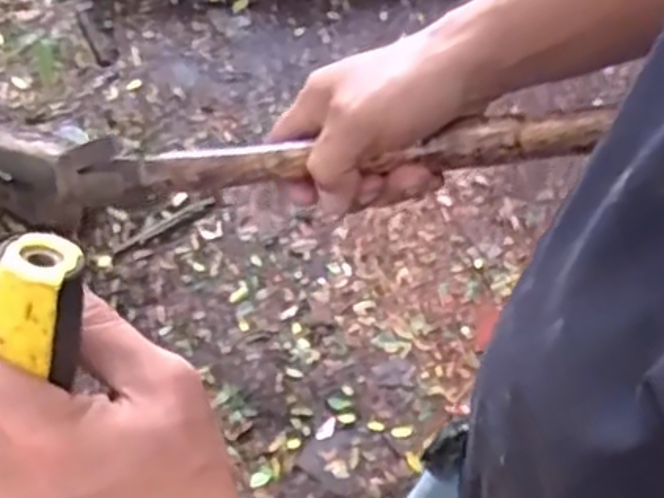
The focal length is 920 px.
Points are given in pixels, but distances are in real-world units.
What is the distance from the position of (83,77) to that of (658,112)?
72.43 inches

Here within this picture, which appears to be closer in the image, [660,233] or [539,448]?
[660,233]

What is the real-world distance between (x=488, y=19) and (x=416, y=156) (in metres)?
0.078

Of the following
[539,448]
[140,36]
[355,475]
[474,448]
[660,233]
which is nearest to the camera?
[660,233]

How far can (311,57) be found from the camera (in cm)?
214.6

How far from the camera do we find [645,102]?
0.328m

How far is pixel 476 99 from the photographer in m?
0.497

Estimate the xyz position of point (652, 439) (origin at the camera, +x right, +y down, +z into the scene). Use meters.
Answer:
(0.100, 0.060, 0.283)

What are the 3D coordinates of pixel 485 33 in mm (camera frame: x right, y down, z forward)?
(78, -109, 472)

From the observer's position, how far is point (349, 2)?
2.216 meters

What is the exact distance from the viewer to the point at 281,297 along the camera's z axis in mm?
1707

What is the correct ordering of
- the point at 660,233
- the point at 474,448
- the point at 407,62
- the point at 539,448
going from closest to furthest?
the point at 660,233 < the point at 539,448 < the point at 474,448 < the point at 407,62

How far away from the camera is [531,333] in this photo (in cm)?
35.4

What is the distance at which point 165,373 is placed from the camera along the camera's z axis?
1.076ft

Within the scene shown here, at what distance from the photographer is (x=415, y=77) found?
1.536ft

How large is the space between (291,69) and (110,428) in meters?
1.852

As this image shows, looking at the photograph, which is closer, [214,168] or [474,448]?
[474,448]

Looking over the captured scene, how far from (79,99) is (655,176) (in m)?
1.815

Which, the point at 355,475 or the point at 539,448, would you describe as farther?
the point at 355,475

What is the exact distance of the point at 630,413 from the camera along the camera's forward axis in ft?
0.958

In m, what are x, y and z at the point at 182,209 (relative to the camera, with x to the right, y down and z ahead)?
(-0.290, -0.075, 1.792)

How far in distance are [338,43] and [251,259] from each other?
67.1 centimetres

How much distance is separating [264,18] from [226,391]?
3.237 ft
